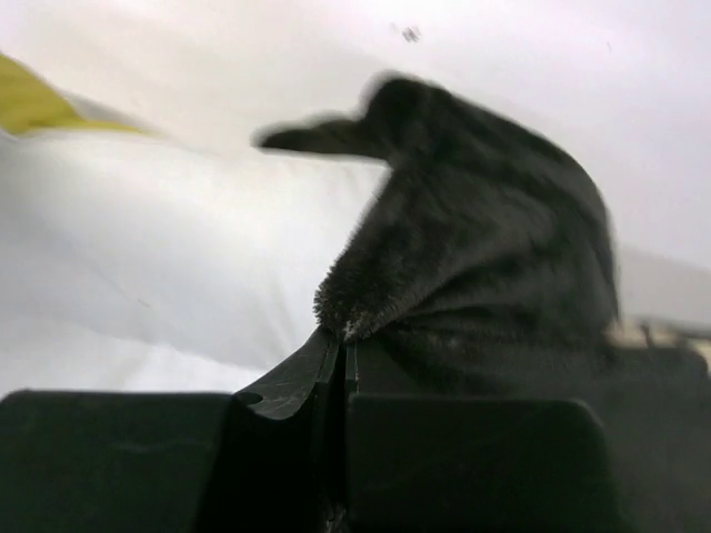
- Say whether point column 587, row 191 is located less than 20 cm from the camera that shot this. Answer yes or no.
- no
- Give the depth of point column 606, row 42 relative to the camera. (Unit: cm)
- 37.6 cm
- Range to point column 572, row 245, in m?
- 0.328 m
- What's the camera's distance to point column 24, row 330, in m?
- 0.332 m
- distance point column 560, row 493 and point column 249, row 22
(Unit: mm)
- 430 mm
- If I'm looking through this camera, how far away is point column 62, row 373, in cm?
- 33.2 cm
